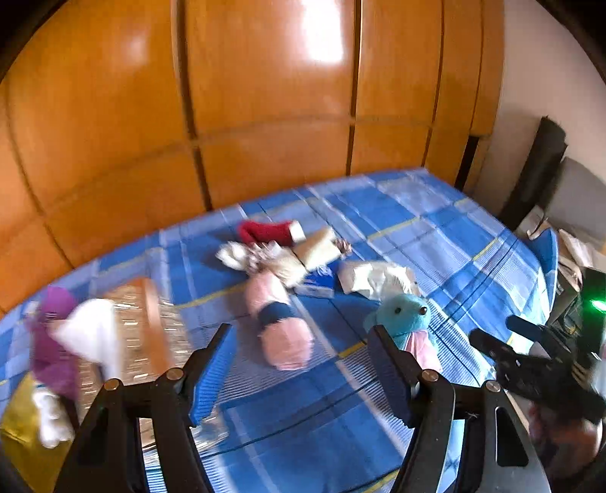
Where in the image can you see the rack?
no rack visible
please estimate depth for the red sock
(Unit: inches)
14.6 inches
Depth comparison between pixel (161, 104) and pixel (131, 311): which is farther?
pixel (161, 104)
